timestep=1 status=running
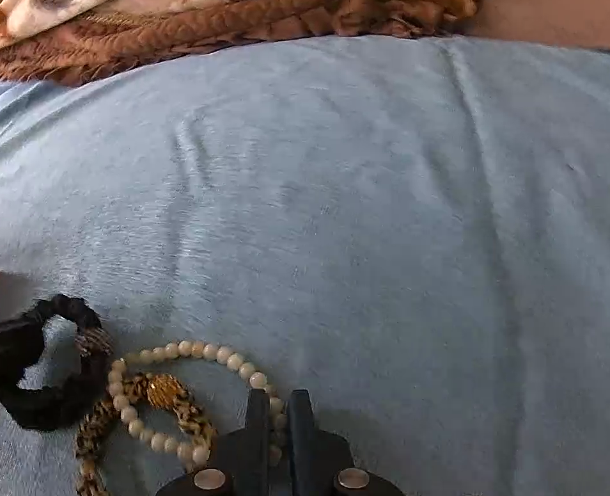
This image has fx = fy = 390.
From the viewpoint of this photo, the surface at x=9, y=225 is 22 cm away.
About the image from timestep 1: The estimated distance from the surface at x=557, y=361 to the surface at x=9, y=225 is 32 cm.
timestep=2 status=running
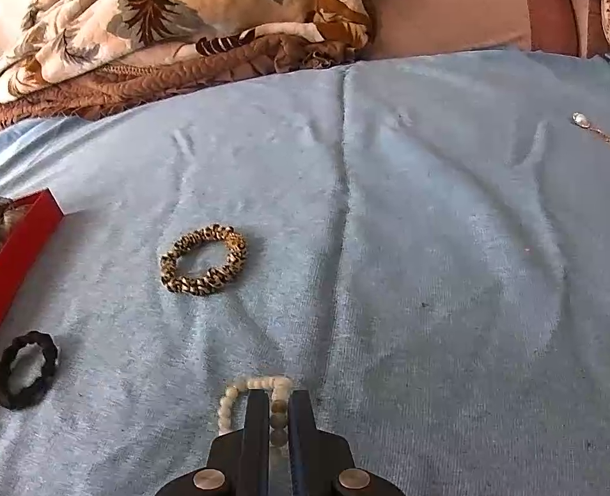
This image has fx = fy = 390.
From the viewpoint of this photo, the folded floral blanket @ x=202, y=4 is 44 cm away.
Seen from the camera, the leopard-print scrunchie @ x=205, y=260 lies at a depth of 25 cm.
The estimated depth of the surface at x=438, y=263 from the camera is 21 cm.
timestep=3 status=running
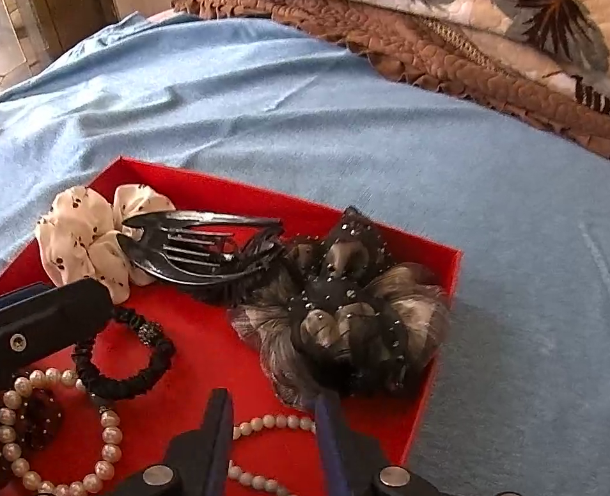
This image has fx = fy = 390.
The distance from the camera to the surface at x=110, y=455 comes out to 14 cm.
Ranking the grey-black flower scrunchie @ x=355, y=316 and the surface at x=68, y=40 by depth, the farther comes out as the surface at x=68, y=40.
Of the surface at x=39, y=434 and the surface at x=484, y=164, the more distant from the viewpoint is the surface at x=484, y=164.
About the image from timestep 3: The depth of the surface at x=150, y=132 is 33 cm.
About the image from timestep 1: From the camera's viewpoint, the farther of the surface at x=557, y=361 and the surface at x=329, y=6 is the surface at x=329, y=6.
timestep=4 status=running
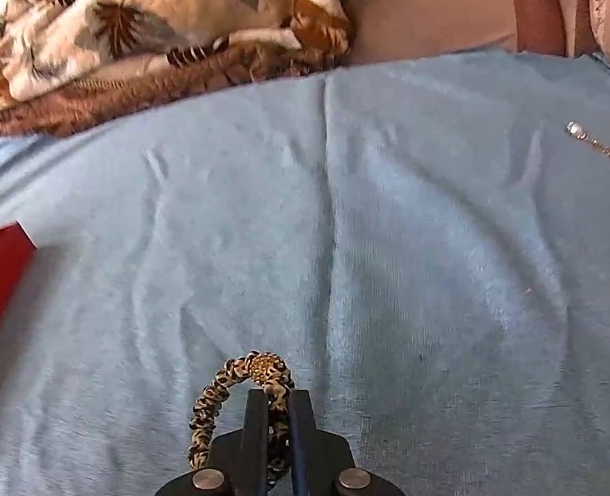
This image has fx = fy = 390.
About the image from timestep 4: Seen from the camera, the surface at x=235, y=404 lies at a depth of 17 cm.
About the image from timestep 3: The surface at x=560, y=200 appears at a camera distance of 28 cm.
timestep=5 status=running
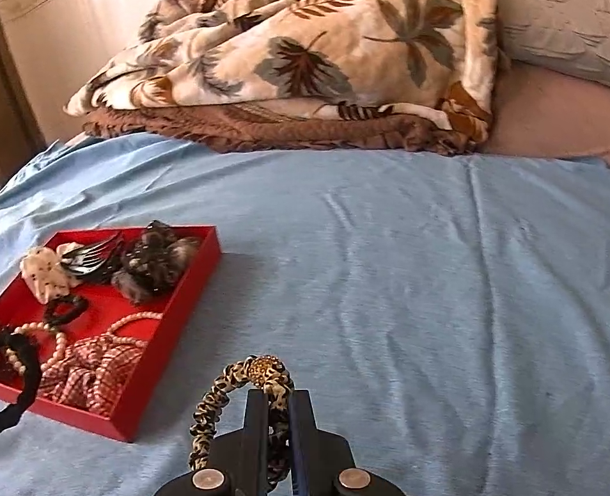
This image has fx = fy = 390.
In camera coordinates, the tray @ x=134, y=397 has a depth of 25 cm.
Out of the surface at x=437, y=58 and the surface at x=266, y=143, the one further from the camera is the surface at x=266, y=143.
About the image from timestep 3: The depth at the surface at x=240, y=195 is 23 cm.
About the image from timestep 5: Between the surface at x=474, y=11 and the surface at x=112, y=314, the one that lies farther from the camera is the surface at x=474, y=11.
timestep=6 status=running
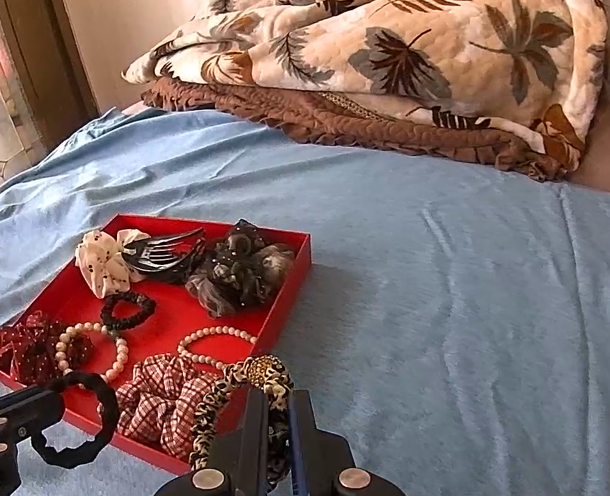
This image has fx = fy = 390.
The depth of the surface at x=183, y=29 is 76 cm.
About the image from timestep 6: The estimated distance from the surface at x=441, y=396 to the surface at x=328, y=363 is 9 cm.
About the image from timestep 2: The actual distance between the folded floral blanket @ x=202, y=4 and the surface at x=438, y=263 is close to 46 cm.
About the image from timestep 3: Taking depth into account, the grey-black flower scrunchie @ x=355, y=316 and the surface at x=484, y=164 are 23 cm apart.
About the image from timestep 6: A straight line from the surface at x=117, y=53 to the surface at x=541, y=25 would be 117 cm long.
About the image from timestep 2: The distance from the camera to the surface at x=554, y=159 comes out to 27 cm.
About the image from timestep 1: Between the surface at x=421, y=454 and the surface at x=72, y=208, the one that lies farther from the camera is the surface at x=72, y=208.
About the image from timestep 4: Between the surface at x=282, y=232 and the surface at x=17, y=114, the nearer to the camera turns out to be the surface at x=282, y=232.
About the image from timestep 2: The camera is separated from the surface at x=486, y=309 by 18 cm.
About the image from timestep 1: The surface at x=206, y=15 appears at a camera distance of 33 cm.
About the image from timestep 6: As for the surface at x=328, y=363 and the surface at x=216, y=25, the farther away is the surface at x=216, y=25.
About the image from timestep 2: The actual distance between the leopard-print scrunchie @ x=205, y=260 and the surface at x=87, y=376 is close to 11 cm.
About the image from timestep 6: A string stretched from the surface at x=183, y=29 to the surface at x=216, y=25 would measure 15 cm.
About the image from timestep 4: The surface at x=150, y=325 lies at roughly 22 cm from the camera.
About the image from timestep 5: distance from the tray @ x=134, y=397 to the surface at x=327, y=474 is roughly 22 cm
